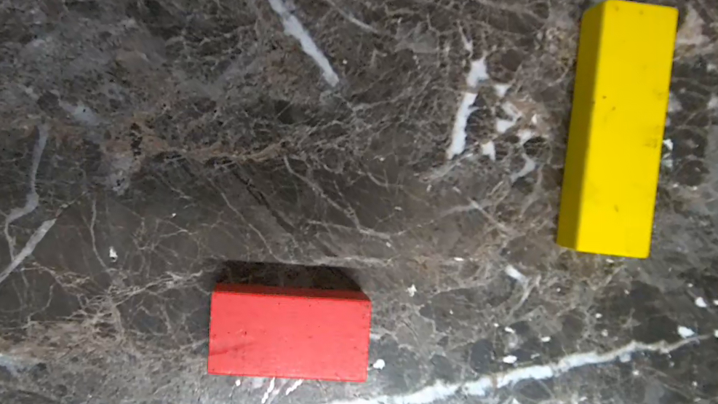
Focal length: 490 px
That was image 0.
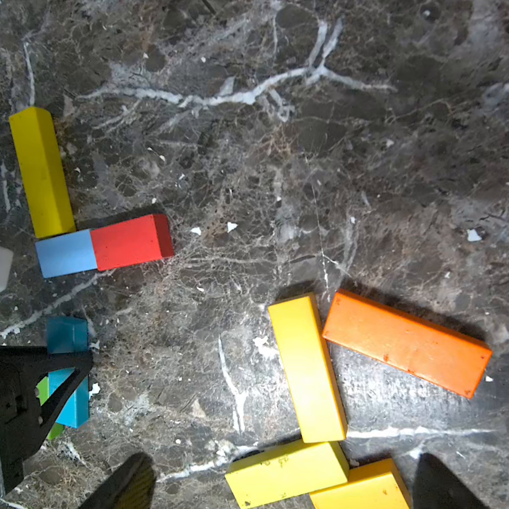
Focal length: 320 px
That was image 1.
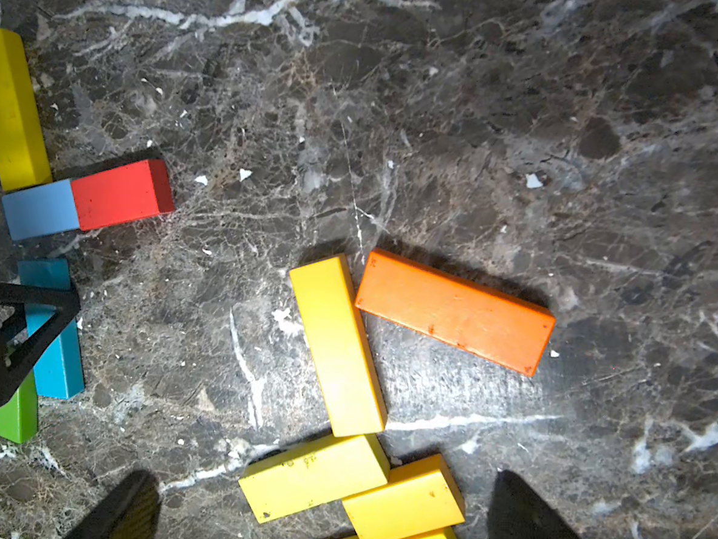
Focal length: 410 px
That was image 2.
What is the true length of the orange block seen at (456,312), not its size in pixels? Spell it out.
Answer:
nine centimetres
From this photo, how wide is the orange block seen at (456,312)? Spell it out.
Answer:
three centimetres
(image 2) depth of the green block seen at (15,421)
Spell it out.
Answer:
twenty-nine centimetres
